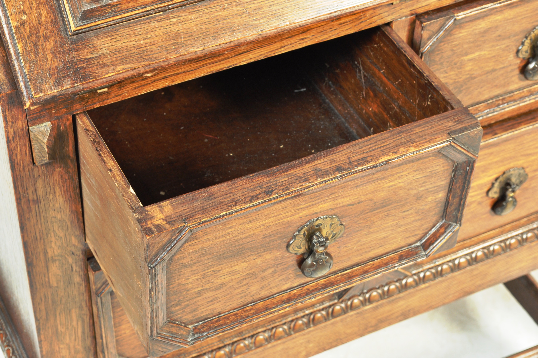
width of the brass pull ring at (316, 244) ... 4.2 cm
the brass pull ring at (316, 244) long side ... 6.1 cm
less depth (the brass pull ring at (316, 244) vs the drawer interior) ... The brass pull ring
